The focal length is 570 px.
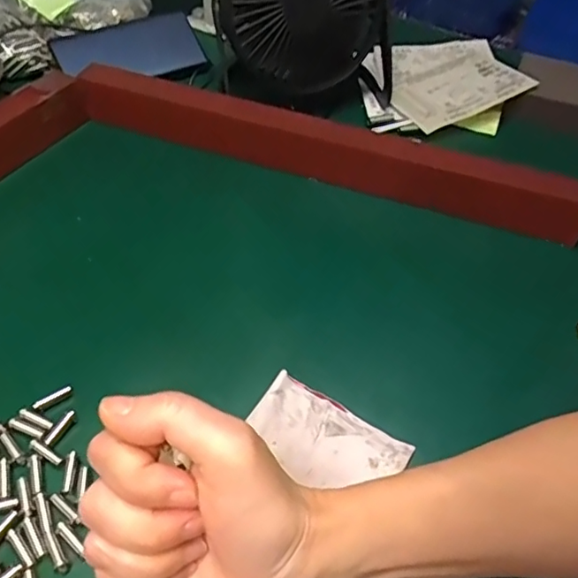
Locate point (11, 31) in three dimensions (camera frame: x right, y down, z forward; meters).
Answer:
(-0.244, -0.226, 0.507)

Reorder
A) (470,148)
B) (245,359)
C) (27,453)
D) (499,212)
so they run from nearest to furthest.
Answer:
(27,453) → (499,212) → (470,148) → (245,359)

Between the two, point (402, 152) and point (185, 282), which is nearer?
point (402, 152)

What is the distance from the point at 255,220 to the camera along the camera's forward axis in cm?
49.4

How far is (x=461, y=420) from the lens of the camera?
0.542 metres

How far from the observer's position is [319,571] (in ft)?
0.657

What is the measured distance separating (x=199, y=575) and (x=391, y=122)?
0.397 m

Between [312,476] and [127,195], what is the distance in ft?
1.062

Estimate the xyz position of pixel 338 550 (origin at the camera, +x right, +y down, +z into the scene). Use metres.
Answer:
(0.018, 0.095, 0.203)

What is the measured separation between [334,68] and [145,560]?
415 millimetres

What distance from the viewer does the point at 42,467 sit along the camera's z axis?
0.283 metres

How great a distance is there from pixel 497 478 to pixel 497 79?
389 millimetres

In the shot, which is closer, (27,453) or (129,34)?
(27,453)

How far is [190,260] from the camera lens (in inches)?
20.95

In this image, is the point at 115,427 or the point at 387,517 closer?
the point at 115,427

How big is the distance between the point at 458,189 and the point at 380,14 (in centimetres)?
17.1

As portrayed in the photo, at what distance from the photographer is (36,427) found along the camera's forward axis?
0.298 m

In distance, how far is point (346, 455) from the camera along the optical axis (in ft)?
0.965

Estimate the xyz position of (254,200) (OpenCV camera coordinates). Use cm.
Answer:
(-2.9, -7.5, 48.3)

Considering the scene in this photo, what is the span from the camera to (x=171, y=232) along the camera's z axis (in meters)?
0.522

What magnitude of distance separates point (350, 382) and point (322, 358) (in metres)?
0.039

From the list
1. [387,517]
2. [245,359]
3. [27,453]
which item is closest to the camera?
[387,517]

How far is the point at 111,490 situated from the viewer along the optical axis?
0.199 meters
